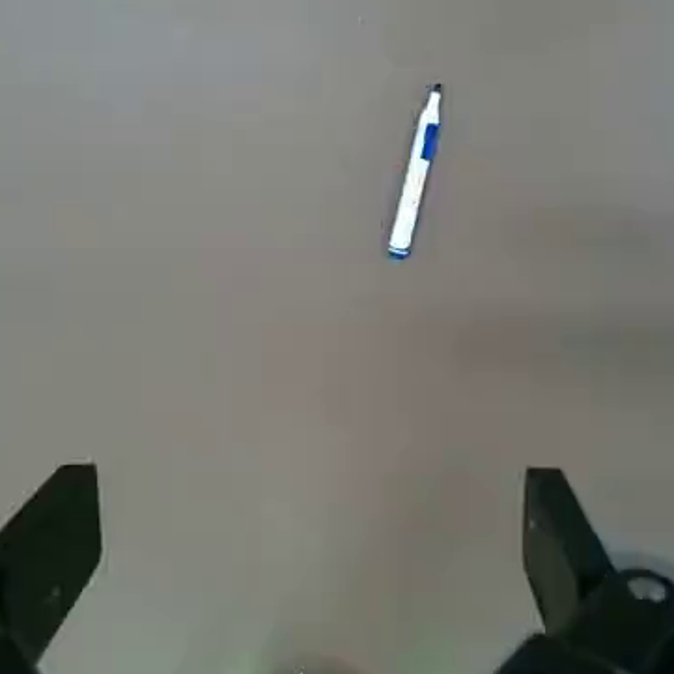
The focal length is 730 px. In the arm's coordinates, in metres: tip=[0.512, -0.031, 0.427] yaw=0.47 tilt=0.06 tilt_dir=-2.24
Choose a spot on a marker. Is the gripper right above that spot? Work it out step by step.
Marker: pixel (428, 122)
Going straight down, the gripper lands at: (383, 226)
Gap right in the image ~ 0.035 m
Gap up in the image ~ 0.081 m
Image right, in the arm's axes = (cos(yaw), sin(yaw)) = (cos(0.47), sin(0.47)) = (0.892, 0.453)
Image up, in the arm's axes = (-sin(yaw), cos(yaw)) = (-0.453, 0.892)
Move = gap right * image right + gap up * image up = 0.035 * (0.892, 0.453) + 0.081 * (-0.453, 0.892) = (-0.005, 0.088) m
Goal = tip + move = (0.512, -0.031) + (-0.005, 0.088) = (0.507, 0.057) m
Length of the move = sqrt((-0.005)**2 + 0.088**2) = 0.088 m
Lined up (within 0.02 m)? 0.088 >= 0.02, so no
